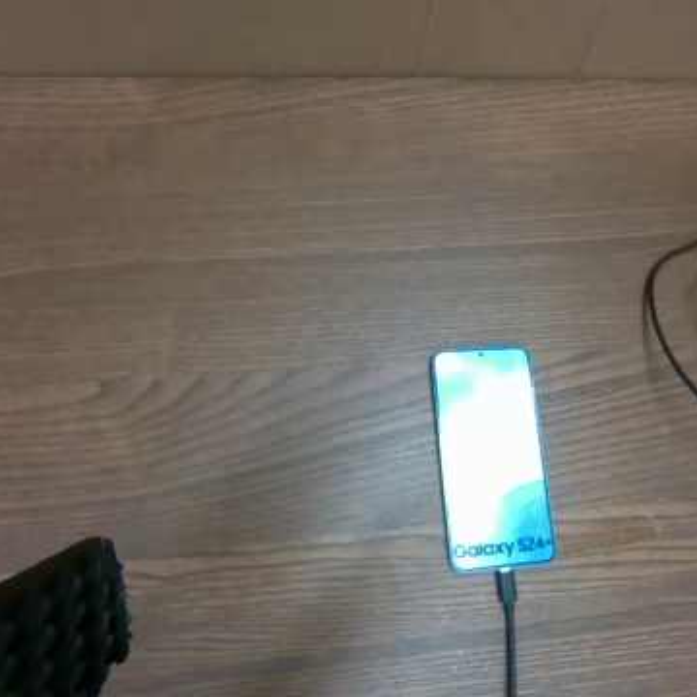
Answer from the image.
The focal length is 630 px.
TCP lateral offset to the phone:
right by 2 in
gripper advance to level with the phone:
12 in
